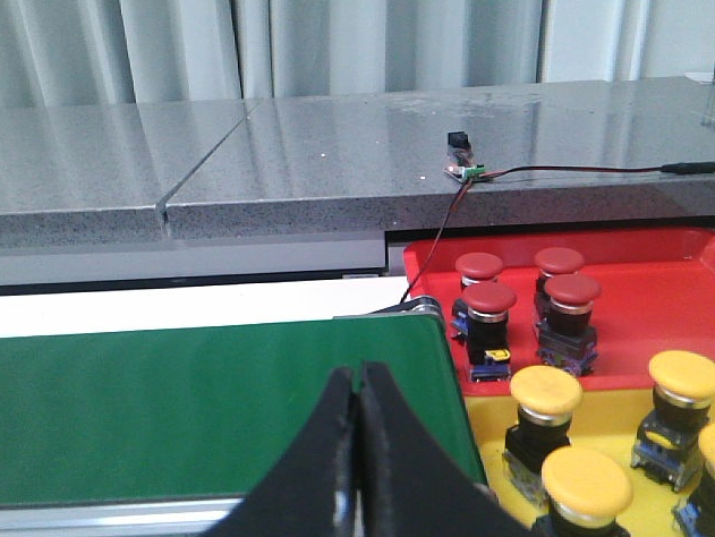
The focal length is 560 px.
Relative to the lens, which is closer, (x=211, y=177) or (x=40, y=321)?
(x=40, y=321)

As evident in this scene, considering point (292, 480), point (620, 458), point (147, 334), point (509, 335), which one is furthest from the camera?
point (509, 335)

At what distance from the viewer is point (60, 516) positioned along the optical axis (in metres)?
0.266

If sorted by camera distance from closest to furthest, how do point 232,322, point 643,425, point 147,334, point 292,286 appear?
point 643,425 < point 147,334 < point 232,322 < point 292,286

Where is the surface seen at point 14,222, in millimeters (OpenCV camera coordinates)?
(-344, -46, 561)

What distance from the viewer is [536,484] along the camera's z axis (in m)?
0.325

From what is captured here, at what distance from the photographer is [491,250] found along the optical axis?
58.7cm

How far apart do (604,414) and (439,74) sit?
0.931 metres

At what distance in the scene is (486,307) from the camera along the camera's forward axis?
38.9 centimetres

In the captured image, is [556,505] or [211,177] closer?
[556,505]

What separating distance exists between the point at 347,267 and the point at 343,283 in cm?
2.2

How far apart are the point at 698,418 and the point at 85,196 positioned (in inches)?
22.59

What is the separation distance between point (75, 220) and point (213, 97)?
66.7 cm

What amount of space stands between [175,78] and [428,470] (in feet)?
4.058

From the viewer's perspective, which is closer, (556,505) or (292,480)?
(292,480)

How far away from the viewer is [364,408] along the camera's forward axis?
0.305 feet

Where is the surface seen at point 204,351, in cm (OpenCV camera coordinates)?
(-10.1, 5.5, 37.0)

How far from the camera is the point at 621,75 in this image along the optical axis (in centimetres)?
110.8

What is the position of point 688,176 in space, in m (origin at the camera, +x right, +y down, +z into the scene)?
(0.325, -0.091, 0.552)

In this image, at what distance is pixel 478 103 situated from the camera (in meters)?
0.940

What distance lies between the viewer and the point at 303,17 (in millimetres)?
1109

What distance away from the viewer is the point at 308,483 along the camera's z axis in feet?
0.238

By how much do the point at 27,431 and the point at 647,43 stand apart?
1190 mm
